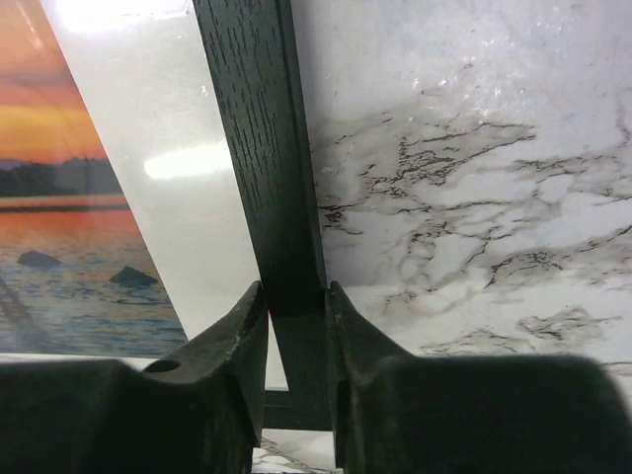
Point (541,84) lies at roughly 107 millimeters from the camera.
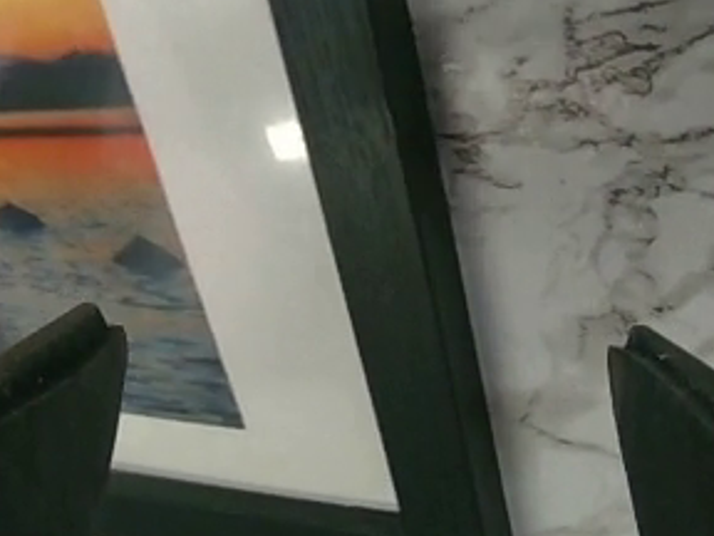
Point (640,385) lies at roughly 134 millimeters from the camera.
